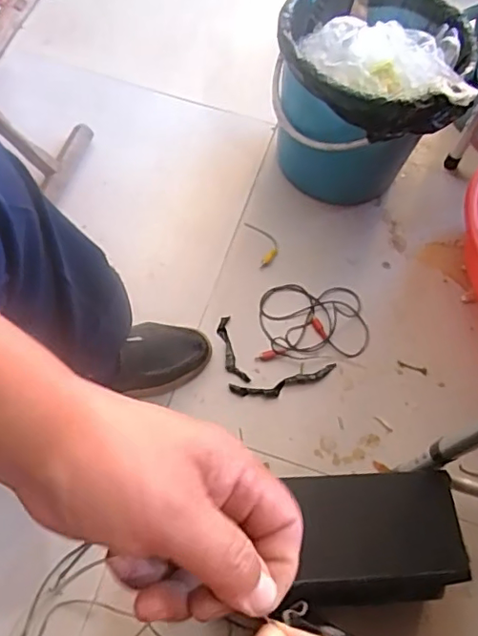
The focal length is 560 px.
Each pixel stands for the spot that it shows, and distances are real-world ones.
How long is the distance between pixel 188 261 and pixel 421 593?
54.8 centimetres

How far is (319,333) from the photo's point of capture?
0.823 metres

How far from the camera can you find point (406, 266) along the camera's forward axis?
0.891m

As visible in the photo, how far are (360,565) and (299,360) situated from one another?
299mm

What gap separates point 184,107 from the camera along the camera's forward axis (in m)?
1.037

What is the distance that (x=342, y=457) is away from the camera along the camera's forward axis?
749 mm

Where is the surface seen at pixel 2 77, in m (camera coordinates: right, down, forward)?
(-0.436, -0.443, 1.014)

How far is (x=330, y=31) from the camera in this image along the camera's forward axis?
0.772m

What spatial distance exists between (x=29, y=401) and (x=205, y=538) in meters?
0.090

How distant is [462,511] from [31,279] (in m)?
0.603

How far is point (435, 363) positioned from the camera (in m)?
0.816

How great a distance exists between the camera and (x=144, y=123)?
1024mm

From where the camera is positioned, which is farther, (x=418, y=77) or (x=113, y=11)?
(x=113, y=11)

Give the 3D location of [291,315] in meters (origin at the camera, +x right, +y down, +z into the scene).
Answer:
(0.079, -0.004, 0.840)

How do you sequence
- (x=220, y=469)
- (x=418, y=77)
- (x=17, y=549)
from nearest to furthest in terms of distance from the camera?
(x=220, y=469) < (x=17, y=549) < (x=418, y=77)

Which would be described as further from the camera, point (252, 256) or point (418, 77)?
point (252, 256)

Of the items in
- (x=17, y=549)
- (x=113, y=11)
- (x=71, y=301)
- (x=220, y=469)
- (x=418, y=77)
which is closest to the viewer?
(x=220, y=469)

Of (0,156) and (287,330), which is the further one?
(287,330)

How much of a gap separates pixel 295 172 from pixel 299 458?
45.4 centimetres

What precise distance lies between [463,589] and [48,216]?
0.642m

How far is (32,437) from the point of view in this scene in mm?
220

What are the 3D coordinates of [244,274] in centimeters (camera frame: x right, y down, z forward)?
(0.9, -6.8, 86.8)

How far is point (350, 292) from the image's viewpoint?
86.3 centimetres
